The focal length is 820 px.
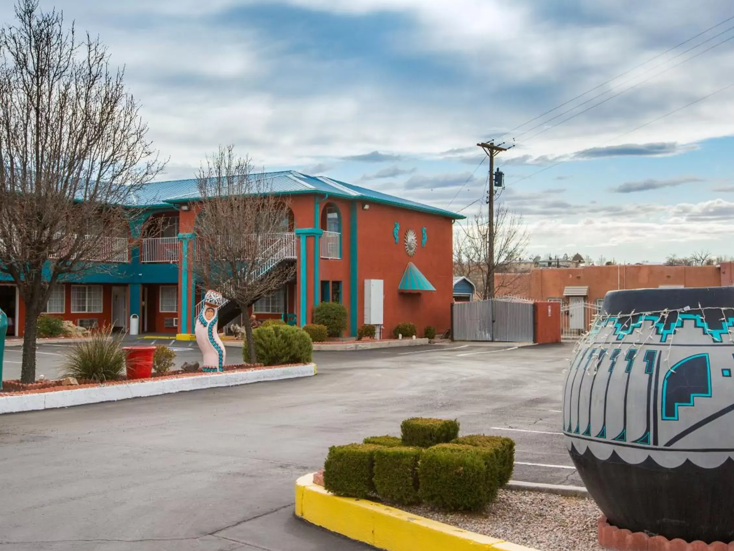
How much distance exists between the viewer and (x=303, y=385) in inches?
710

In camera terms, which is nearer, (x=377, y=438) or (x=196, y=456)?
(x=377, y=438)

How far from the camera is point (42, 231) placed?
14.9 m

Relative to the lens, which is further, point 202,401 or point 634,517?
point 202,401

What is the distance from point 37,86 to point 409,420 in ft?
37.0

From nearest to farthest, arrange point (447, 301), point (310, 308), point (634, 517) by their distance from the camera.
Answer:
point (634, 517) → point (310, 308) → point (447, 301)

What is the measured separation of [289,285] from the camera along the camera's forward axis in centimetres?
3607

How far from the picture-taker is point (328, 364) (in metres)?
24.1

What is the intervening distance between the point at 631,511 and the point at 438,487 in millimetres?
1562

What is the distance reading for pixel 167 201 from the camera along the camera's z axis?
35594mm

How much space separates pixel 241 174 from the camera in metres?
27.7

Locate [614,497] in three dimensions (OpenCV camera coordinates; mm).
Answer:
(1577, 1418, 5258)

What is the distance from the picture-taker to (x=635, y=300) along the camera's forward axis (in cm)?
547

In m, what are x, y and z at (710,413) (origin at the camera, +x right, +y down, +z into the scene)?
(2.02, 0.81, 4.85)

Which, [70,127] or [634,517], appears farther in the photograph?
[70,127]

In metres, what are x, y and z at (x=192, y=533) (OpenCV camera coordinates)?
(-1.37, 2.02, 6.40)

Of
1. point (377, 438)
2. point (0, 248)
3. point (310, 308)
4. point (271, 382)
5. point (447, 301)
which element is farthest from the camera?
point (447, 301)

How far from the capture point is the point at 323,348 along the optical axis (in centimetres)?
2999

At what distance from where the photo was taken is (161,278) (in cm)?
3825

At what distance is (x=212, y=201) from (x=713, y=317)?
2240 centimetres

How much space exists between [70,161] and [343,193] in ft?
63.6

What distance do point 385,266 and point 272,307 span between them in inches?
212

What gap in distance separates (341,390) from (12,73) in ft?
29.2
